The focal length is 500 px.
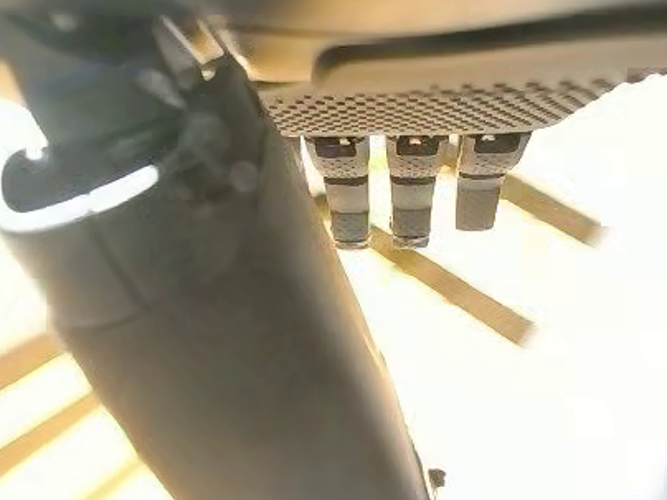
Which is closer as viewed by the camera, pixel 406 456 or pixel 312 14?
pixel 312 14

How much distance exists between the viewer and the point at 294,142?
0.107 m

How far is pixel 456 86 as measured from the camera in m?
0.073

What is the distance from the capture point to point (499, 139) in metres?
0.122

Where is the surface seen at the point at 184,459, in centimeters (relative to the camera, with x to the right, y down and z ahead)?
(-1.9, 2.7, 6.3)

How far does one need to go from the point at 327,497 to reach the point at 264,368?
0.080 ft

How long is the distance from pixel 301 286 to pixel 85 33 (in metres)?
0.033

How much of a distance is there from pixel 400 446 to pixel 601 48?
6.1 cm

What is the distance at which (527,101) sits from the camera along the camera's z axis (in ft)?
0.261

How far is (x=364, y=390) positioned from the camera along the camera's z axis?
0.070 meters

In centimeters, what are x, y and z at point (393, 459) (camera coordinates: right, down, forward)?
(0.9, 3.3, 7.4)

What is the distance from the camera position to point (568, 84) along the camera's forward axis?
73 millimetres

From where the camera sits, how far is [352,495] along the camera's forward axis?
0.071m

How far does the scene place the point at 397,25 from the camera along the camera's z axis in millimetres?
55

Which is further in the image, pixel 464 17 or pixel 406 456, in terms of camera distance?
pixel 406 456

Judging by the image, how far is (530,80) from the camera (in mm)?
71

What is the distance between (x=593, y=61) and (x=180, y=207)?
53mm

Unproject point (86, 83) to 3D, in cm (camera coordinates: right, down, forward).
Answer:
(-2.4, -1.6, 5.3)

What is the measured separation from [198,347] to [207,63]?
0.099 ft

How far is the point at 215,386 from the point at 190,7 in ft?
0.130
